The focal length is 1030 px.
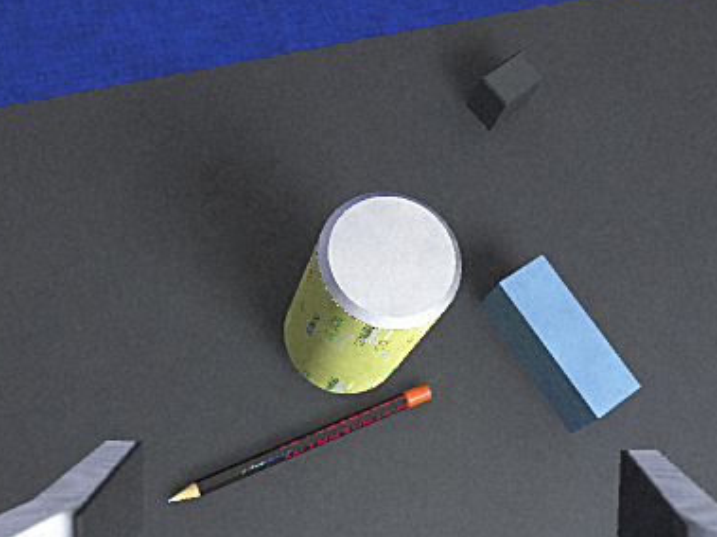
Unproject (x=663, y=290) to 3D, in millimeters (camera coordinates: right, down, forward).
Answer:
(185, 13, 616)

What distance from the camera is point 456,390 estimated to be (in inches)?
22.34

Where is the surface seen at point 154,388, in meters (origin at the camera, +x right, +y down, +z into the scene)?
(-0.105, 0.062, 0.535)

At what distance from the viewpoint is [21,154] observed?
1.861ft

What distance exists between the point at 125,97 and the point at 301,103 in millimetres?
102

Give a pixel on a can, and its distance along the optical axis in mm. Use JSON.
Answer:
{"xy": [371, 292], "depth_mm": 446}

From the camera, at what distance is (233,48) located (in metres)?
1.383

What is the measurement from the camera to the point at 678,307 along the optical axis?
0.614 meters

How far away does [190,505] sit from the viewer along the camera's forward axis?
0.518 meters

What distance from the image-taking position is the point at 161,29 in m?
1.372

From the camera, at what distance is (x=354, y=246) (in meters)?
0.452

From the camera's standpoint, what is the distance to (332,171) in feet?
1.971

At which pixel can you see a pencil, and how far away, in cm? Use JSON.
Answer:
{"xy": [305, 443], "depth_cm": 53.2}
